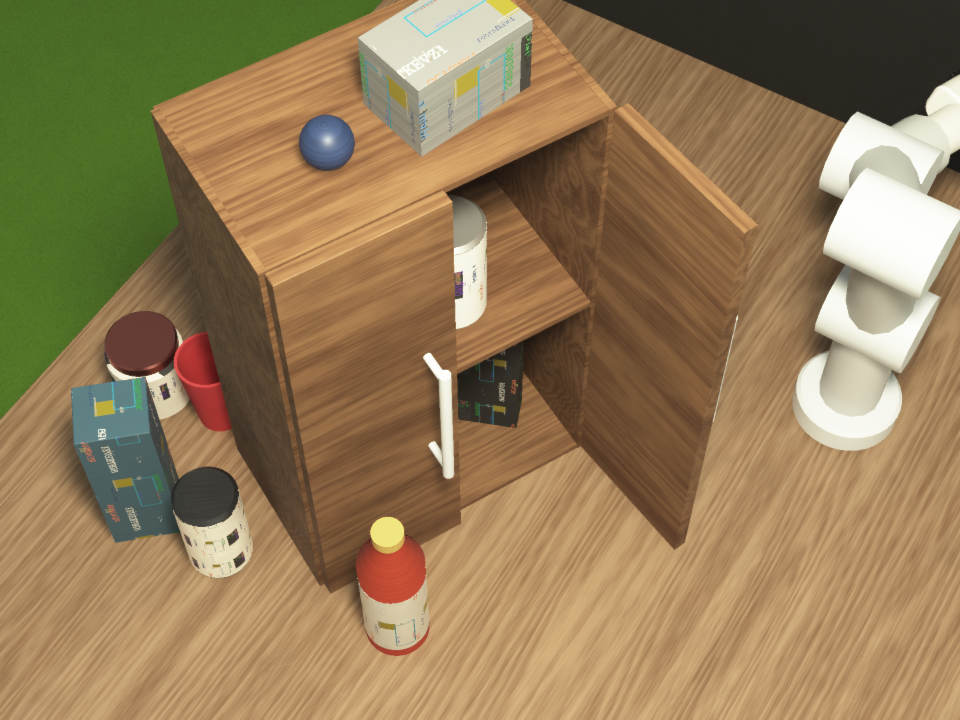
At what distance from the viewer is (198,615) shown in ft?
5.316

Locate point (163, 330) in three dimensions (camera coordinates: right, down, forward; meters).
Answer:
(-0.332, -0.031, 1.688)

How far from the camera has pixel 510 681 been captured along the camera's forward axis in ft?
5.188

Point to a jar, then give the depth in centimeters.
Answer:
(147, 357), 166.9 centimeters

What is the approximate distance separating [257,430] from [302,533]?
0.118 m

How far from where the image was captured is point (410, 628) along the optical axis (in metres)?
1.550

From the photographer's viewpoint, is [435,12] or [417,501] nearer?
[435,12]

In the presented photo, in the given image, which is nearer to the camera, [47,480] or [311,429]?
[311,429]

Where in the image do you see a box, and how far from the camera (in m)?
(444, 66), 1.200 m

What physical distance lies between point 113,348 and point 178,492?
0.667ft

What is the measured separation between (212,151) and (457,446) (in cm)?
41.8

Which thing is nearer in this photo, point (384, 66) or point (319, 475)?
point (384, 66)

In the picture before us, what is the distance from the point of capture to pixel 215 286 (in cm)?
137.9

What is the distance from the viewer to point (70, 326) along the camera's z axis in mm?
2599

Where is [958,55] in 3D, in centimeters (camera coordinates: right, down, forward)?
(53.5, -34.1, 180.1)

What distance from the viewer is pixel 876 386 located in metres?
1.660

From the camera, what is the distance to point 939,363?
178.4 centimetres

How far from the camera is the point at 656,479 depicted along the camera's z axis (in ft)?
5.244

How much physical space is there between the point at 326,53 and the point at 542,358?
0.493 metres
